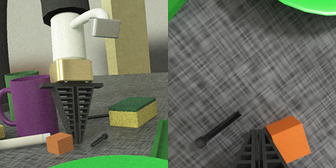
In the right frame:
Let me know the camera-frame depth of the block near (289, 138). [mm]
148
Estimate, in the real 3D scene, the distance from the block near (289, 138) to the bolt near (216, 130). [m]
0.061
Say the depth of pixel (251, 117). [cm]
16.4
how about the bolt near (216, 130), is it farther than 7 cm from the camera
yes
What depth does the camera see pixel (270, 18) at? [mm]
154
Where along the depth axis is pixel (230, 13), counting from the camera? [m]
0.149
